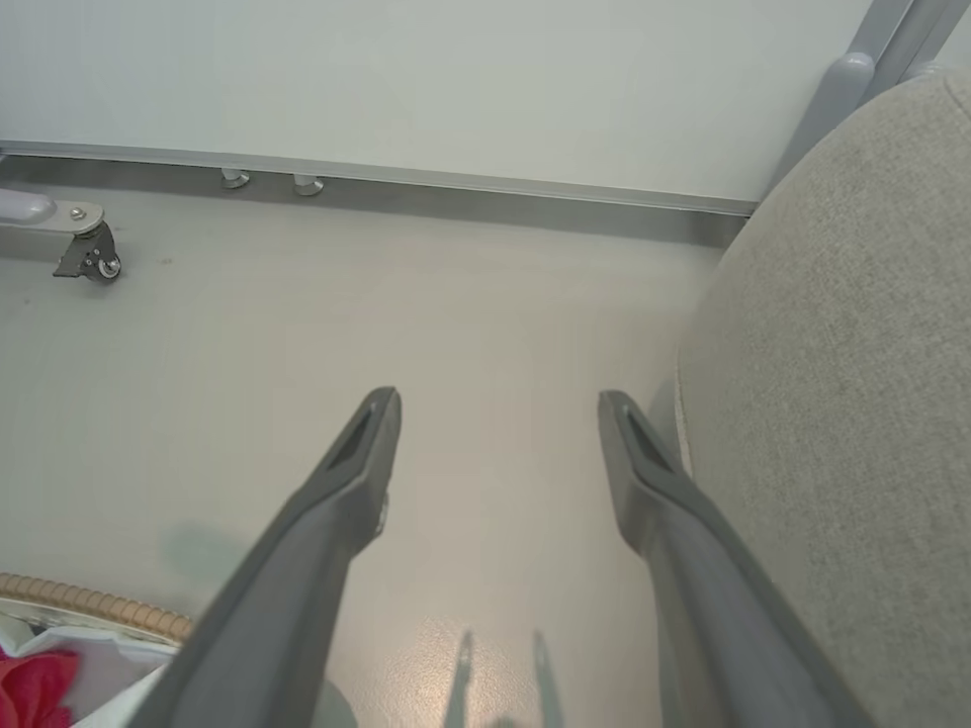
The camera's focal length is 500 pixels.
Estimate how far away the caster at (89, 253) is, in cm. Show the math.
Actual size ≈ 5.5 cm
Edge pixels: (86, 277), (94, 227)
Size in the image = sqrt((94 - 86)^2 + (277 - 227)^2) = 51 px
Depth = focal length * actual size / size in the image = 500 * 5.5 / 51 = 53.9 cm
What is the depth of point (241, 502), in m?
0.416
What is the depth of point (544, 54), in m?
0.453
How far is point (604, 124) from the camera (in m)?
0.500
